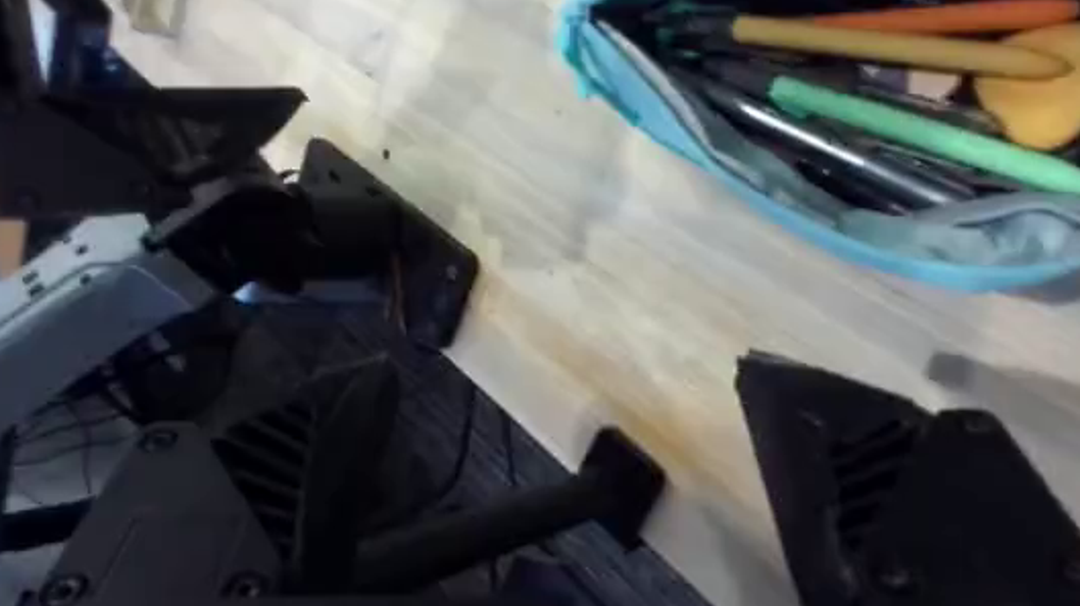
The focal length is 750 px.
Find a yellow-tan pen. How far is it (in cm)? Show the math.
Position in the image: (901, 52)
Endpoints: (729, 31), (1074, 69)
Size in pixels = sqrt((1074 - 729)^2 + (69 - 31)^2) = 347 px
Actual size ≈ 11.7 cm
Distance from the camera = focal length * actual size / size in pixels = 750 * 11.7 / 347 = 25.3 cm
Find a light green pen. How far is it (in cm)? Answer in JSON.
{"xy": [931, 135], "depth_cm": 25.3}
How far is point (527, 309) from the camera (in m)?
0.436
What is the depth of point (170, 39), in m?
0.721
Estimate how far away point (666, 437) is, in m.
0.379
